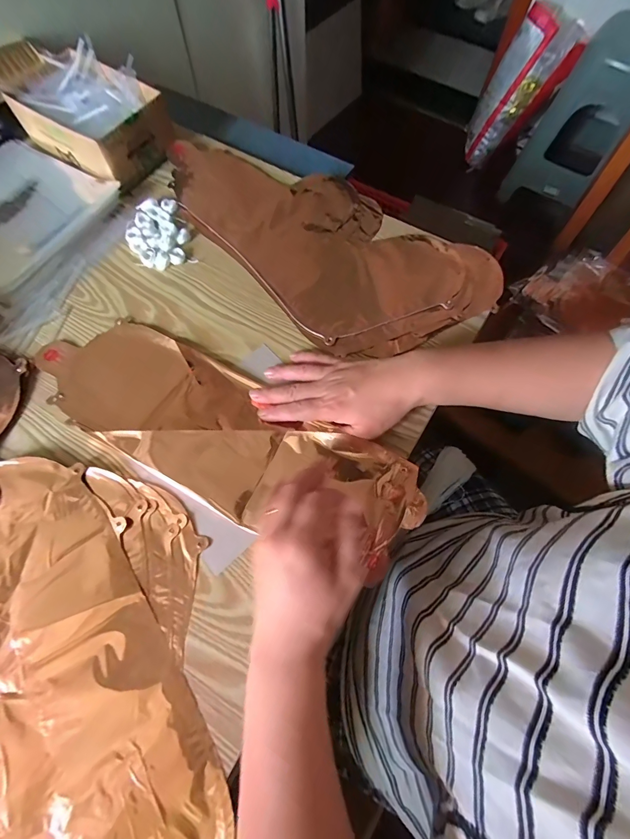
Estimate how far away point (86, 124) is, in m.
0.49
